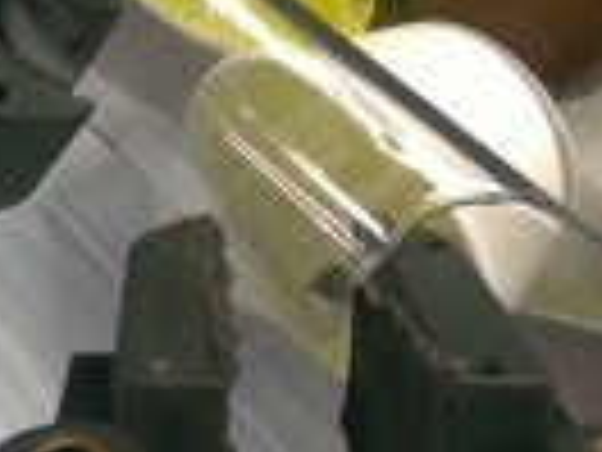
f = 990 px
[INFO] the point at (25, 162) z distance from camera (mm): 119
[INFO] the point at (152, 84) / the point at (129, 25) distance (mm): 7
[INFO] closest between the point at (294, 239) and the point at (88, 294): point at (294, 239)
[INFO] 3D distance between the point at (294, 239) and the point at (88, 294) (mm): 108
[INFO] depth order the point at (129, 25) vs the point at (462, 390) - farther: point at (129, 25)
